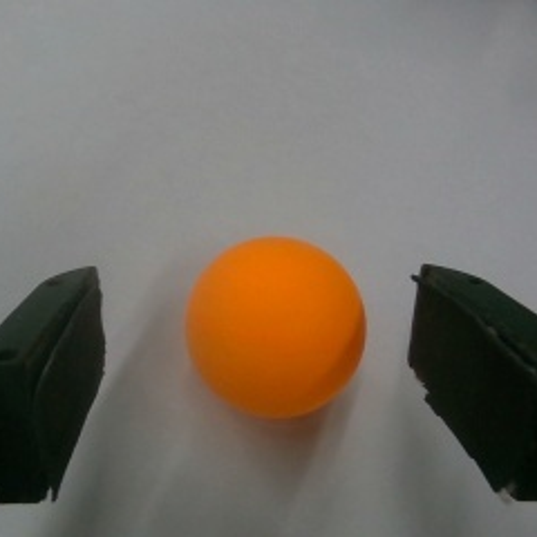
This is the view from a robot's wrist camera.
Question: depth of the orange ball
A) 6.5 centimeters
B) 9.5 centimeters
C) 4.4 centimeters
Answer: B)

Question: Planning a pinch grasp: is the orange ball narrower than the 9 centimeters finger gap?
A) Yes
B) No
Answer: A)

